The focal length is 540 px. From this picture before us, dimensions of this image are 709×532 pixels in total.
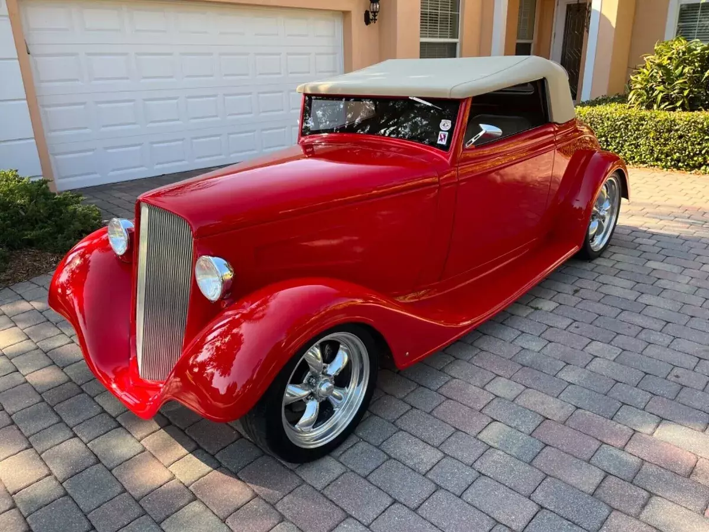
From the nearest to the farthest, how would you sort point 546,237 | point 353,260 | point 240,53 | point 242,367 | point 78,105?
point 242,367, point 353,260, point 546,237, point 78,105, point 240,53

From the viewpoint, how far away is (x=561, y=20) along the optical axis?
1230 cm

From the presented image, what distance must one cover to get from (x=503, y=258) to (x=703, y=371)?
1398 mm

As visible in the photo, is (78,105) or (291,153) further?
(78,105)

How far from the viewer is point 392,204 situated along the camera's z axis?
2.98m

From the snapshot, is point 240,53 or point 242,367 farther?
point 240,53

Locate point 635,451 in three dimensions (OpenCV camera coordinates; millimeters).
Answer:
(1317, 871, 2543)

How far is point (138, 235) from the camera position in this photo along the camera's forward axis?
2787mm

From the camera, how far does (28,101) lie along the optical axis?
6414 millimetres

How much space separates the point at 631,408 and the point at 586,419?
288mm

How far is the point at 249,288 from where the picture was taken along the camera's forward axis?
257 cm

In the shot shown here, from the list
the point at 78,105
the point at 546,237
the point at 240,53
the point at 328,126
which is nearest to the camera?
the point at 328,126

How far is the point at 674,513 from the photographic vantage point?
2195 mm

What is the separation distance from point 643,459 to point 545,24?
40.9 feet

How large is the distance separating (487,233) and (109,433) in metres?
2.54

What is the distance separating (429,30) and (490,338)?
8894mm

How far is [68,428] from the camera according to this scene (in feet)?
9.12

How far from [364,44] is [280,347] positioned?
8.65 metres

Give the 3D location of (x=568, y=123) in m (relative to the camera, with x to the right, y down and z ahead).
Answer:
(1.72, -1.14, 4.34)

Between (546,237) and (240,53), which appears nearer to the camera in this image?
(546,237)

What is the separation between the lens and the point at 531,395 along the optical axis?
2.97 m

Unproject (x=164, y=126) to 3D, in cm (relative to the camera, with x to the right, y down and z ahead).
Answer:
(-273, -201, 780)

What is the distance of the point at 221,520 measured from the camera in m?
2.22
